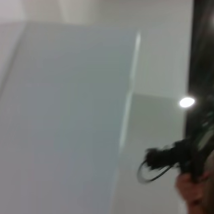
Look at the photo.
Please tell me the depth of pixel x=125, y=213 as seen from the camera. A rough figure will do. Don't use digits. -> One hundred eighty-six centimetres
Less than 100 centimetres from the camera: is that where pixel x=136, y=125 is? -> No
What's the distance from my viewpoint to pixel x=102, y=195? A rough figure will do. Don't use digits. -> Eighty-three centimetres
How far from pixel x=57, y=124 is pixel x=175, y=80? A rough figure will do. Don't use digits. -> One hundred fifty-four centimetres
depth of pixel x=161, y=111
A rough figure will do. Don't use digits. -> Two hundred nineteen centimetres
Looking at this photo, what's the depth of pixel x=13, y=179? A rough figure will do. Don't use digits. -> Eighty-six centimetres
